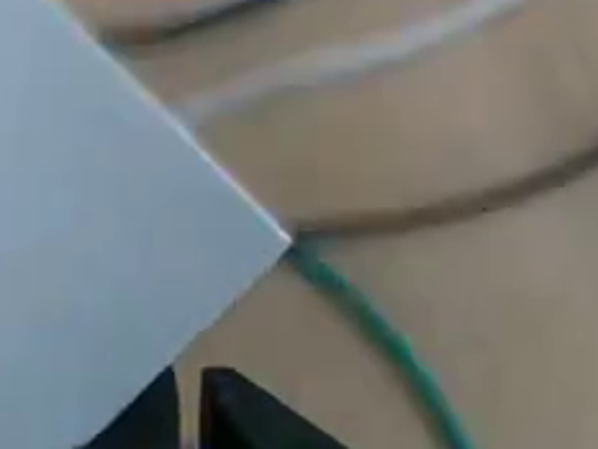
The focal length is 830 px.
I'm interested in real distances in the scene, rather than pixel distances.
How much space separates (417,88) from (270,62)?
2.2cm

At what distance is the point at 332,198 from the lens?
12.9 centimetres

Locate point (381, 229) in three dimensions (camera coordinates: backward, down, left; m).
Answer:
(-0.130, 0.001, -0.011)

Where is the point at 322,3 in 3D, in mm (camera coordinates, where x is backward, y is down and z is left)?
(-129, -33, -3)

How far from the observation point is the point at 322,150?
5.08 inches

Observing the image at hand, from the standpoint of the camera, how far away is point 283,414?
0.090 m

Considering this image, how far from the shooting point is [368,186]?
0.130 metres

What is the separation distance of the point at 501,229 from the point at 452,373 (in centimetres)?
2.3

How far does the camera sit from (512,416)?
13.4cm

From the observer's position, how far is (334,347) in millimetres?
129

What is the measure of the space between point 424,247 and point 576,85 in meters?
0.033

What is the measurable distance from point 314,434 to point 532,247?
0.203 ft

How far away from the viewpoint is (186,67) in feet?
0.411

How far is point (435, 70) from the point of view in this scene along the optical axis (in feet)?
0.435

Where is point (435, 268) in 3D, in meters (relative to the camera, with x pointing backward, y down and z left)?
(-0.132, 0.007, -0.019)

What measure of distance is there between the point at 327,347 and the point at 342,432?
13 mm

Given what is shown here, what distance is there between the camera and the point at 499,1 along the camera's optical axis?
0.135m
